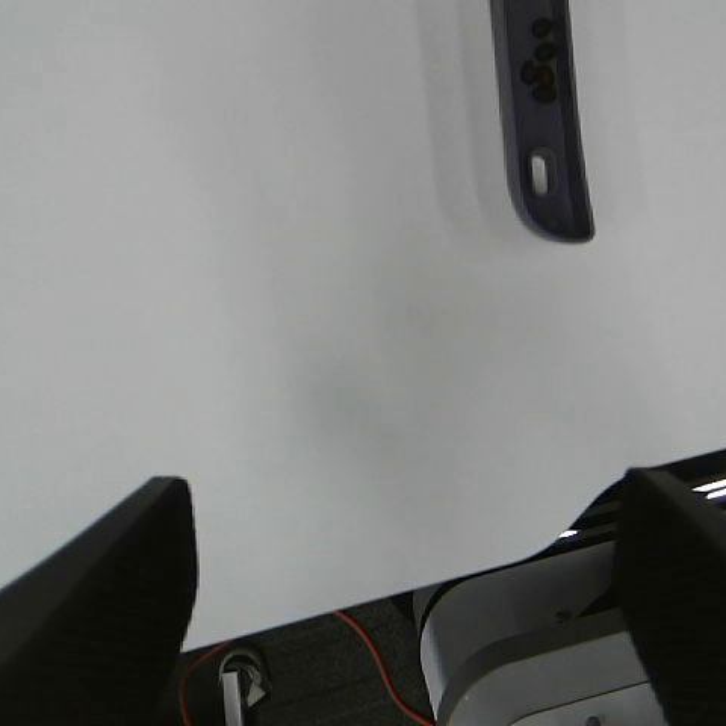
the handle channel near (540,62) forward distance from tips along the approach axis: 23 centimeters
left/right shift for the handle channel near (540,62): Right: 6 centimeters
